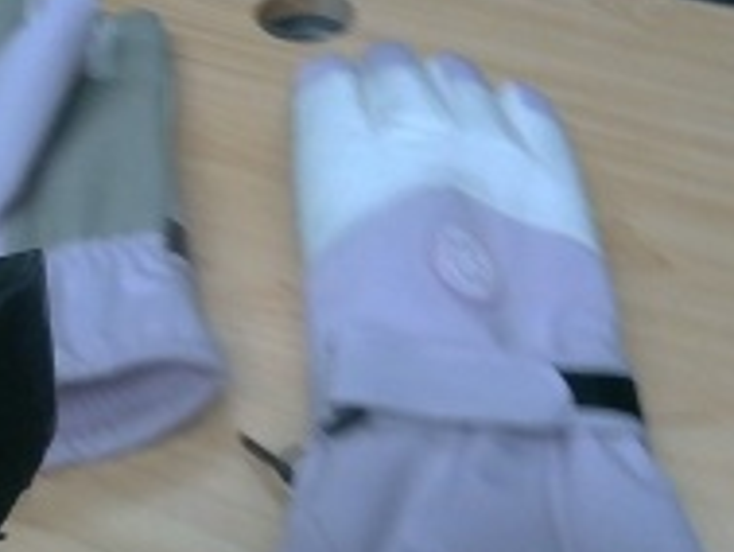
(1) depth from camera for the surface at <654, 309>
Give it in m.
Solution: Maybe 0.314 m.
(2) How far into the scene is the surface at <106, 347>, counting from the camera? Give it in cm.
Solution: 24.7 cm.
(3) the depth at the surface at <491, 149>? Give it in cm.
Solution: Somewhere near 31.0 cm.
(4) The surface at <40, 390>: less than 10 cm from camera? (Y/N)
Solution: Y.
